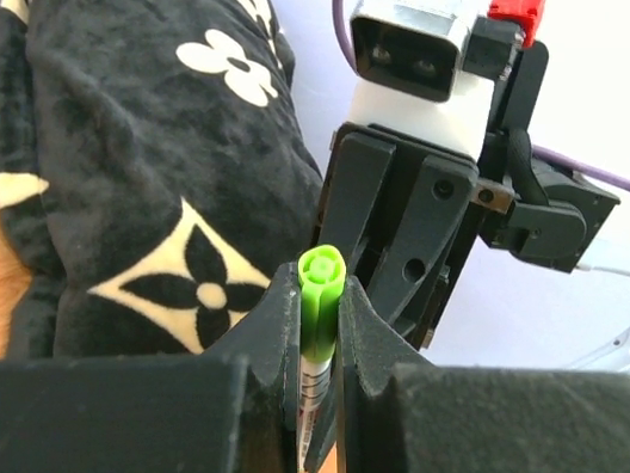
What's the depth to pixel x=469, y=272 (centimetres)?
roughly 72.3 centimetres

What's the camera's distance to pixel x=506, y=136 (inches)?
roughly 10.0 inches

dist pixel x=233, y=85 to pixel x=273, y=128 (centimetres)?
roughly 5.7 centimetres

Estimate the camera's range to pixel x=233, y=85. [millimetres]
roughly 451 millimetres

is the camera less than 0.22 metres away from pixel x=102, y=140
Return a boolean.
false

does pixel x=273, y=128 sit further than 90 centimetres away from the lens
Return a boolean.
false

